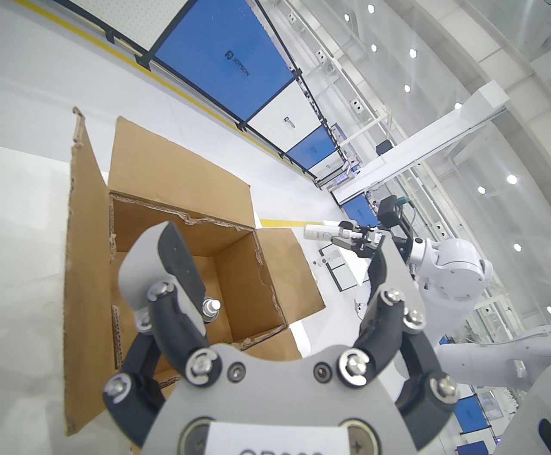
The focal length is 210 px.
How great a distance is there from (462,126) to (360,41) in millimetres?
4041

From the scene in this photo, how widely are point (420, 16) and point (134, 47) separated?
713.7cm

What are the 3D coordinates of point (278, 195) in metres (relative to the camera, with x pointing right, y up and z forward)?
(-0.021, 0.478, 3.054)

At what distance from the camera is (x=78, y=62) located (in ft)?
3.916

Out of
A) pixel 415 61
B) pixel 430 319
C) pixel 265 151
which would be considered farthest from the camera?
pixel 415 61

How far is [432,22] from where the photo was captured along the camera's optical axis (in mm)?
4667

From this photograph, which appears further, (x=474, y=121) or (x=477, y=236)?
(x=477, y=236)

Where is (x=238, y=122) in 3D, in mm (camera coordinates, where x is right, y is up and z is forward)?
(-614, 1546, 2985)

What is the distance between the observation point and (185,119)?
1.952 meters

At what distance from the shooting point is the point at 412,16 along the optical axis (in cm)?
497.4

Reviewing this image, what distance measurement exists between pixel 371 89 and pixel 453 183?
382.9cm

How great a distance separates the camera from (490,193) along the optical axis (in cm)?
555.8

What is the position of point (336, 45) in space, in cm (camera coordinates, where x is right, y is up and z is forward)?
(169.4, 552.9, 593.3)

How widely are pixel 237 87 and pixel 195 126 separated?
0.847 metres

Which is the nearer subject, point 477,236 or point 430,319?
point 430,319

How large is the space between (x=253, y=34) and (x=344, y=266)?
306.0 cm

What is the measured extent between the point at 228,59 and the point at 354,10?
19.945 ft

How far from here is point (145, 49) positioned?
1701 mm

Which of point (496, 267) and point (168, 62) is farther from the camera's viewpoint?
point (496, 267)

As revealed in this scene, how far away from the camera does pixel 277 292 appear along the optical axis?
439 millimetres

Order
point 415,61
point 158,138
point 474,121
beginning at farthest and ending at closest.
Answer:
point 415,61 → point 474,121 → point 158,138

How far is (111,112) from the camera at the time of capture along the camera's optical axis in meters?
1.264

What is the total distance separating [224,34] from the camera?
1.865 m
